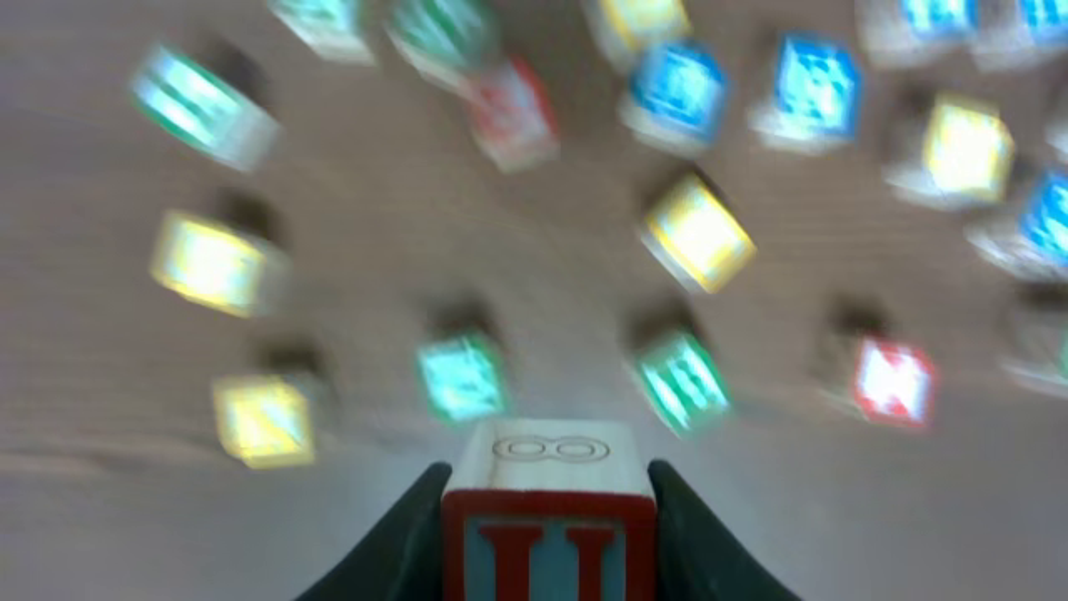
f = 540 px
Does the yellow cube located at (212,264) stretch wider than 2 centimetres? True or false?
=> True.
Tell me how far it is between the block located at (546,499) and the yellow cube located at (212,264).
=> Roughly 21.1 centimetres.
